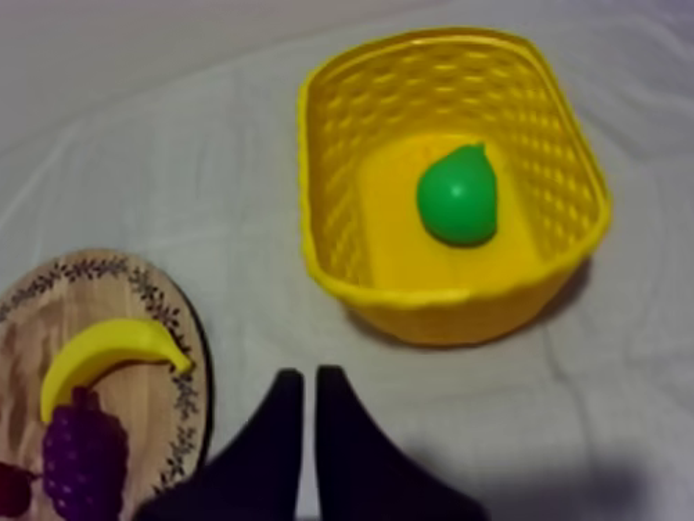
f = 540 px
Measured from the camera, pixel column 201, row 370 is 38 cm away.
A straight line from pixel column 394, row 114 to pixel column 201, row 370 would be 26 cm long.
Weighing pixel column 394, row 114 against pixel column 520, row 403 for camera distance, the nearer is pixel column 520, row 403.
From where the picture was taken, pixel column 150, row 338 is about 38 cm away.
The z-distance from the camera to pixel column 691, row 179 is 39 cm.
For pixel column 467, row 31 versus pixel column 301, row 61, closer to the camera is pixel column 467, row 31.
